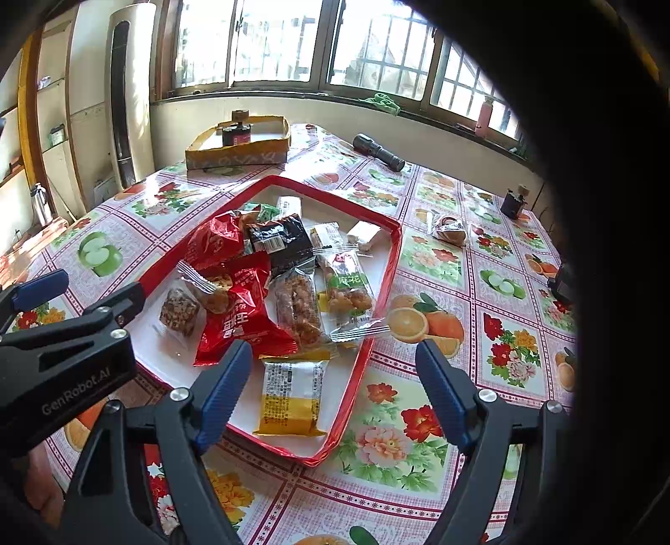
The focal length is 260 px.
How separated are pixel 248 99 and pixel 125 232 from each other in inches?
54.51

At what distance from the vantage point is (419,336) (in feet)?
0.784

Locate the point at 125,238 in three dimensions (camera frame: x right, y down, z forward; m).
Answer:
(-0.246, -0.046, 0.231)

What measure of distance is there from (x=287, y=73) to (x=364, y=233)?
4.941 ft

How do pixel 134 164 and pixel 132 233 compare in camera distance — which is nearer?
pixel 132 233

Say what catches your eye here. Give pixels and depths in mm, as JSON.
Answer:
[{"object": "black packet", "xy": [283, 241], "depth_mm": 243}, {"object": "yellow-and-white packet", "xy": [293, 396], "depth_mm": 158}, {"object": "shallow yellow cardboard box", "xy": [239, 153], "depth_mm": 370}]

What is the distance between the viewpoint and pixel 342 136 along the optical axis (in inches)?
47.53

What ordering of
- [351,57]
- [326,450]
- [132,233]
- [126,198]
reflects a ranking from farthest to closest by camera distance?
[351,57]
[126,198]
[132,233]
[326,450]

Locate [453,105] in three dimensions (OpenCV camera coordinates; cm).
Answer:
(68.9, -97.2, 111.0)

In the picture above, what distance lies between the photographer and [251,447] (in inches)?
5.67

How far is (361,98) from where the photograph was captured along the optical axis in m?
1.161

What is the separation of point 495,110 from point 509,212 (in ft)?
3.545

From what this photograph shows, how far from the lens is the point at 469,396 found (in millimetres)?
71

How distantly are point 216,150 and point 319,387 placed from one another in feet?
1.257

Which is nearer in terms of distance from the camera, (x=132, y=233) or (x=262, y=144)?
(x=132, y=233)

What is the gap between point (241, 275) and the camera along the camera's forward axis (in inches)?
7.69

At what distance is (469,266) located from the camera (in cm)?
33.8

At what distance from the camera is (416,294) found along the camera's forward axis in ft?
0.920
